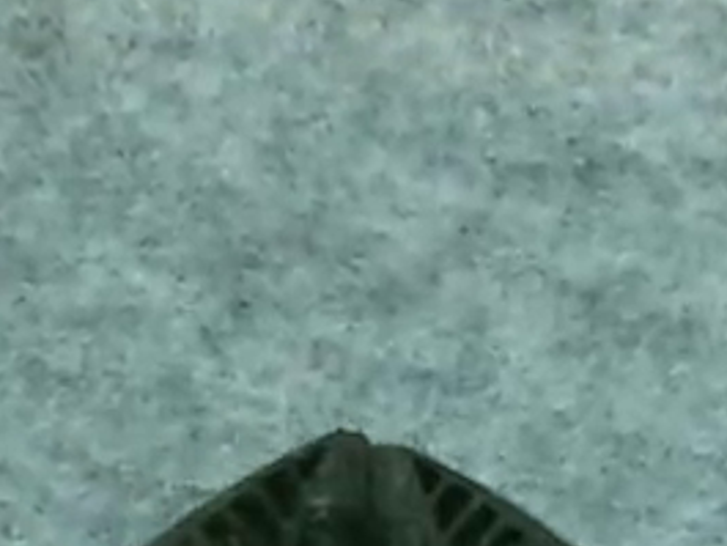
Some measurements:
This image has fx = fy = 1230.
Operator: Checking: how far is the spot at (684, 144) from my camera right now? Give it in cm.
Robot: In camera coordinates, the spot at (684, 144) has a depth of 15.1 centimetres.
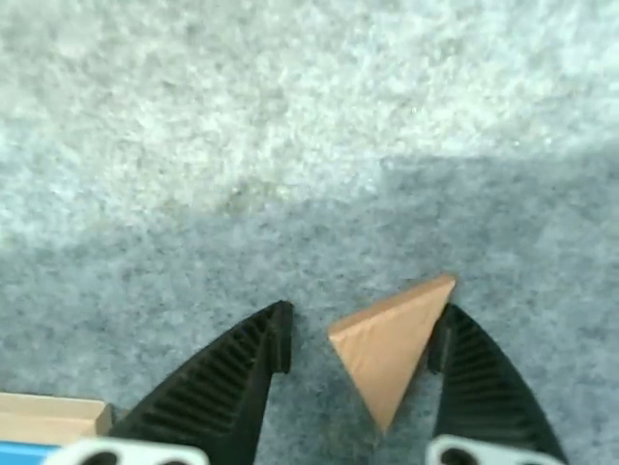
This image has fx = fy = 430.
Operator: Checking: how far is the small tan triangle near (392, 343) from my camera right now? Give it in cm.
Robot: In camera coordinates, the small tan triangle near (392, 343) has a depth of 10.4 centimetres.
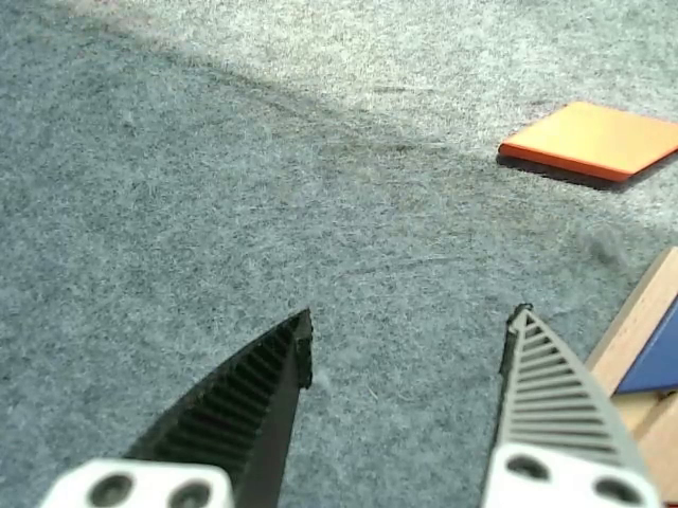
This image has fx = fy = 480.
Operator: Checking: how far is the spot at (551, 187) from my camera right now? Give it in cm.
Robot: In camera coordinates, the spot at (551, 187) has a depth of 18.5 centimetres.
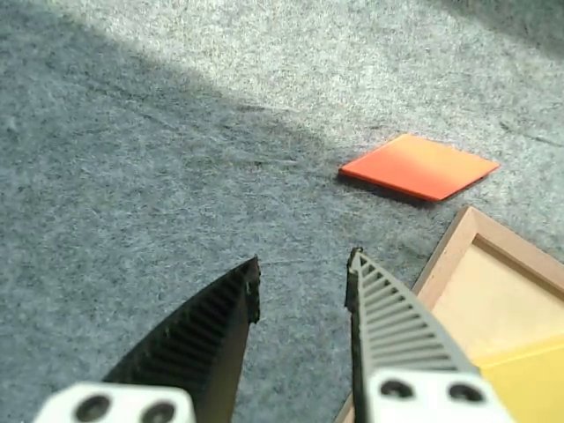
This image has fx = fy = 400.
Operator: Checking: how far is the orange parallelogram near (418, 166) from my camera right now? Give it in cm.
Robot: In camera coordinates, the orange parallelogram near (418, 166) has a depth of 18.2 centimetres.
